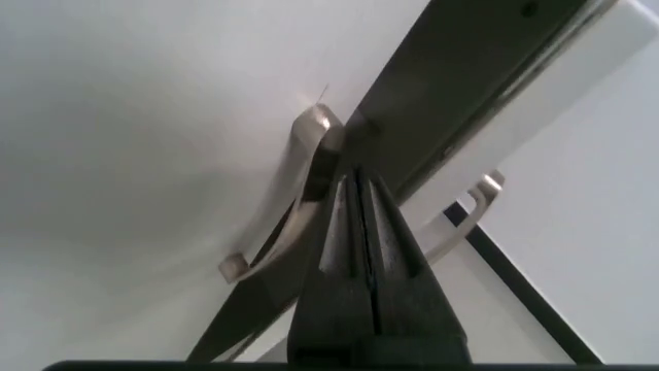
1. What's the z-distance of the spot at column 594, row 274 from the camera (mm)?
997
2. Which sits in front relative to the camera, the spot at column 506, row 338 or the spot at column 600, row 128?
spot at column 600, row 128
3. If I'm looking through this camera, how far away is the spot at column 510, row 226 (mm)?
1123
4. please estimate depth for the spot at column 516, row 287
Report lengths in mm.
1156
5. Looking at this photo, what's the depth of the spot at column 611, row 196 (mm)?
915
